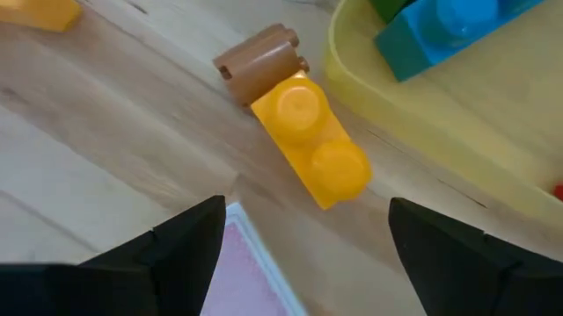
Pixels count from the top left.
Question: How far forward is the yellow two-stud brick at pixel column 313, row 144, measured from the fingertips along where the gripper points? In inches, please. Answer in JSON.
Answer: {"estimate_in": 1.1}

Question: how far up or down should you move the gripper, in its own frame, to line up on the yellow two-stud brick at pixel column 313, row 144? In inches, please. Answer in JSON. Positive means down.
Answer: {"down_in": -0.7}

